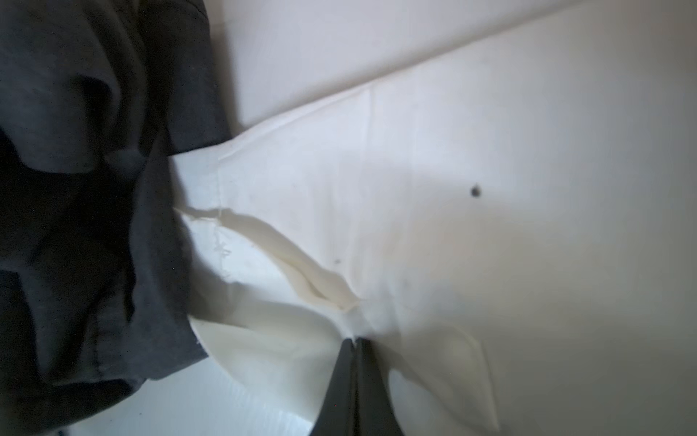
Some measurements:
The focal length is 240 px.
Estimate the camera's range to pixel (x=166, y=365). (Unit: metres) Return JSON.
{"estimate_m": 0.12}
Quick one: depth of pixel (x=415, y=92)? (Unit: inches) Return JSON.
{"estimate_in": 3}
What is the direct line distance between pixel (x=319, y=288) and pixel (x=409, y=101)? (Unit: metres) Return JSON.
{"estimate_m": 0.08}
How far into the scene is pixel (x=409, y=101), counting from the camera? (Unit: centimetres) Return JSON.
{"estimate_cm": 9}
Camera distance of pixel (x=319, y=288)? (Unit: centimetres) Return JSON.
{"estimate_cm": 10}
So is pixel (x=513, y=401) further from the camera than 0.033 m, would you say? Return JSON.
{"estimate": true}
